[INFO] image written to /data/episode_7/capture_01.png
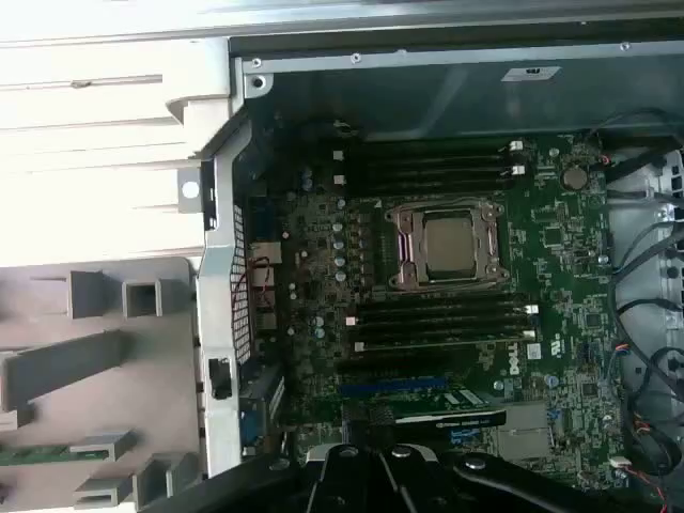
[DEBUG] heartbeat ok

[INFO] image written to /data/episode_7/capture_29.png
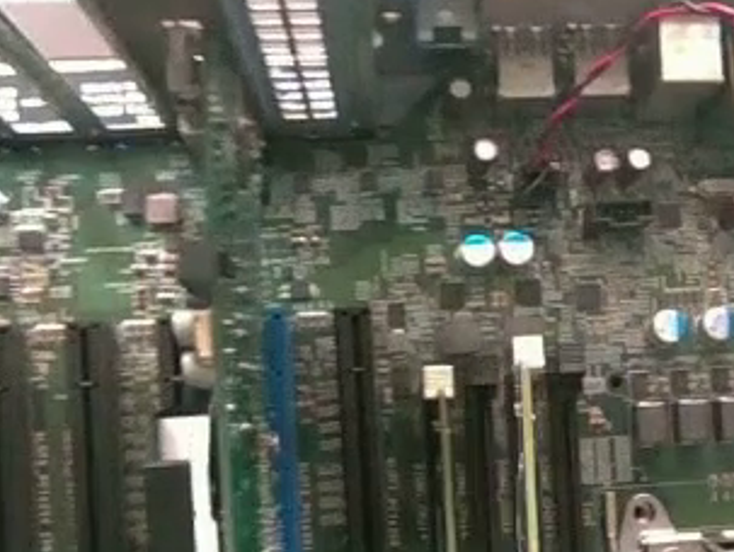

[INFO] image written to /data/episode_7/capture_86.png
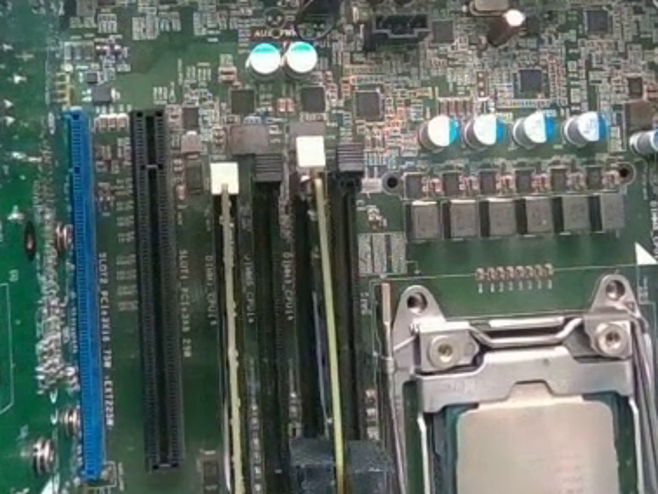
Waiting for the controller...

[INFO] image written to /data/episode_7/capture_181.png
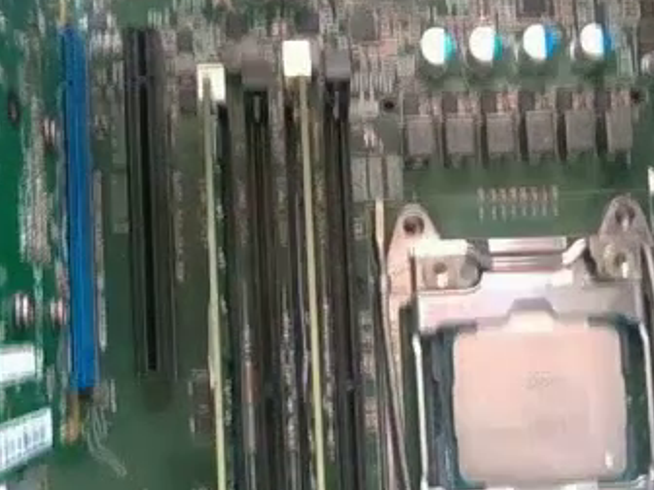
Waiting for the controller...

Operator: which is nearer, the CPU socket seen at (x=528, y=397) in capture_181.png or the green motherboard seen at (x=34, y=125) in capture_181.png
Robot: The green motherboard.
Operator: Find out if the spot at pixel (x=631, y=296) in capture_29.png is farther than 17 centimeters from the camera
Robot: Yes.
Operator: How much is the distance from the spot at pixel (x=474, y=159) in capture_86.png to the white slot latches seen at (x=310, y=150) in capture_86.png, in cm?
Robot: 5.1 centimeters.
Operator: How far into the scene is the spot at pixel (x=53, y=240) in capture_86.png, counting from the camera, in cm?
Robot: 14.5 centimeters.
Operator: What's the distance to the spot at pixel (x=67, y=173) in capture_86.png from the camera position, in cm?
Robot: 16.2 centimeters.
